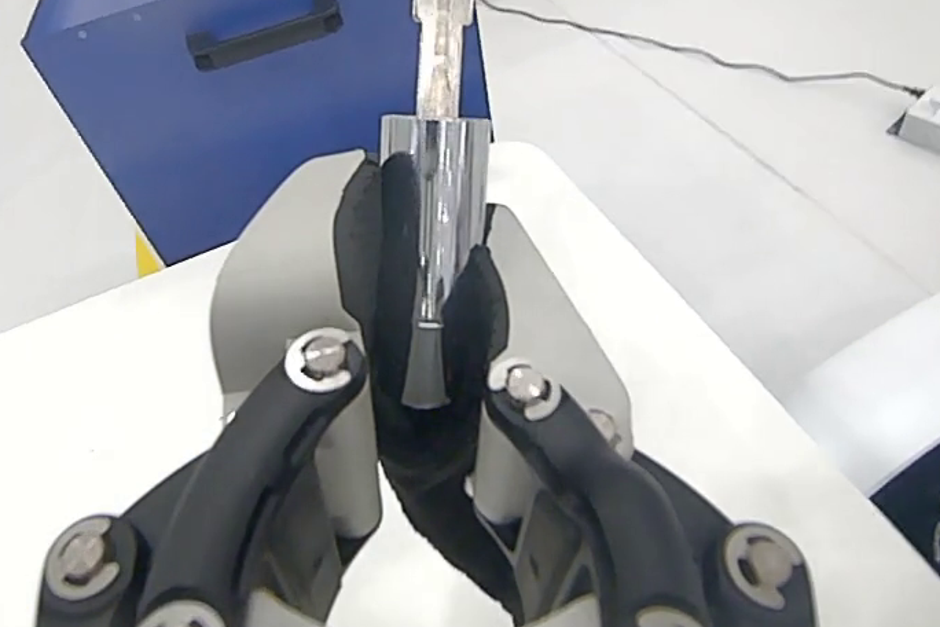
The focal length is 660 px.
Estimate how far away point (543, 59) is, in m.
1.935
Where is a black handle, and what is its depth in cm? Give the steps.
Location: (316, 24)
Opposite edges: (192, 55), (340, 10)
Apparent span = sqrt((340 - 192)**2 + (55 - 10)**2) = 155 px
True span ~ 13.9 cm
Depth = focal length * true span / apparent span = 660 * 13.9 / 155 = 59.2 cm
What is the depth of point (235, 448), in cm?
7.5
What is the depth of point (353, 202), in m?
0.109
